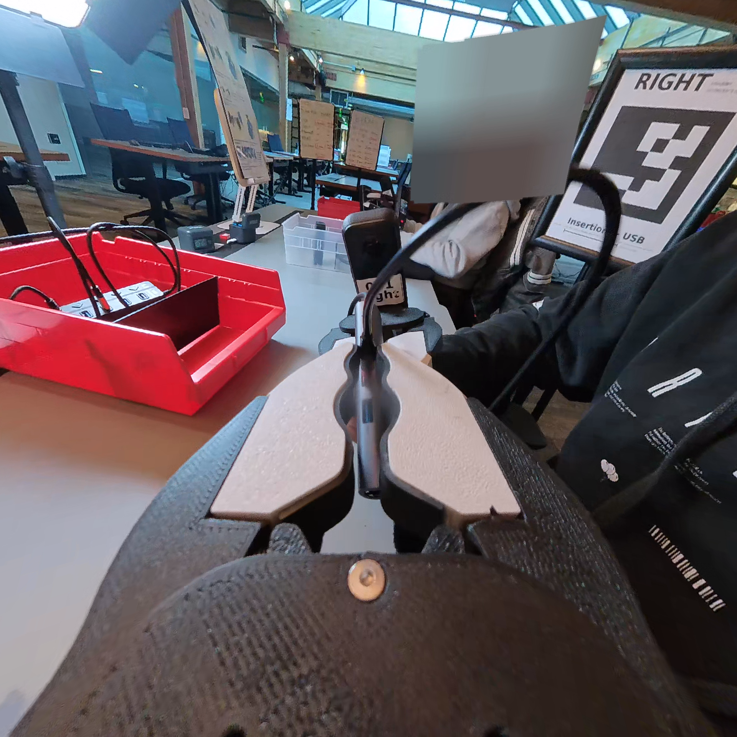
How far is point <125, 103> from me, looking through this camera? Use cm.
427 centimeters

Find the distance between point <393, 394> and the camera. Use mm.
97 millimeters

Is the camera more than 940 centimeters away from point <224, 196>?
Nope

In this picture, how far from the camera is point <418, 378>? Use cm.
10 centimeters

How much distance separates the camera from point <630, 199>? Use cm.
54 centimeters

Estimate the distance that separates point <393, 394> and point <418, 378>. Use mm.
12 millimeters

